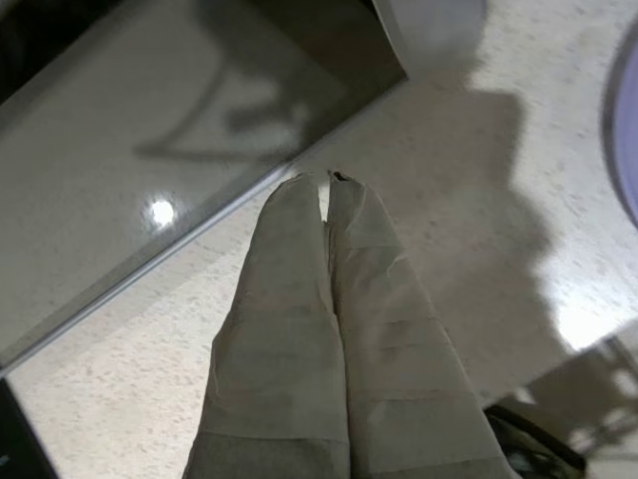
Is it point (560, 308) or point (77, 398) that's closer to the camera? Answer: Point (560, 308)
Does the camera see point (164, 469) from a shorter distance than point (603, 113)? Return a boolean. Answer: False
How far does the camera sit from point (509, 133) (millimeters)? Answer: 353mm
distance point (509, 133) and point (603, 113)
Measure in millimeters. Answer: 48mm
